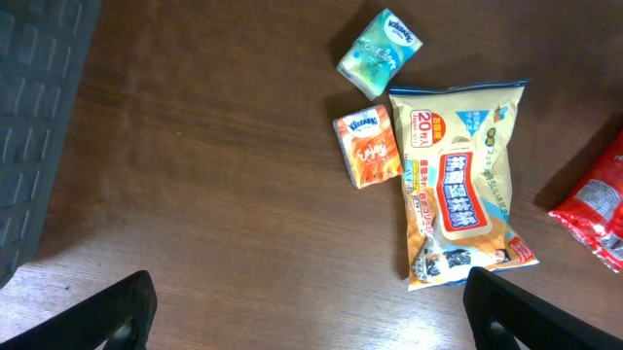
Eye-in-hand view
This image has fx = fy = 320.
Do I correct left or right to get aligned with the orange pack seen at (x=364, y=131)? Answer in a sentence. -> That's right.
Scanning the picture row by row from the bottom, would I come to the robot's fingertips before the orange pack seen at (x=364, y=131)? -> Yes.
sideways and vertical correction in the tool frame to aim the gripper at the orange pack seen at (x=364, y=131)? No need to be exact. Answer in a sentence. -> The gripper should go 51 mm right and 26 mm down.
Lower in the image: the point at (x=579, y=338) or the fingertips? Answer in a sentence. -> The point at (x=579, y=338) is lower in the image.
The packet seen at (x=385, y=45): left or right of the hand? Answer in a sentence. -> I'd say right.
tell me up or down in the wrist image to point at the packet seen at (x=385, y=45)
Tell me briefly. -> Should be up.
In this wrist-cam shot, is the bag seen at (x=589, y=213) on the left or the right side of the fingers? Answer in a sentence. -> The answer is right.
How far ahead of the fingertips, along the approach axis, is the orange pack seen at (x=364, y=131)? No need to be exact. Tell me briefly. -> Around 227 mm forward.
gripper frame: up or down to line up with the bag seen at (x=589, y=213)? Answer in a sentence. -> For pointing at the bag seen at (x=589, y=213), the required vertical shift in the gripper's frame is down.
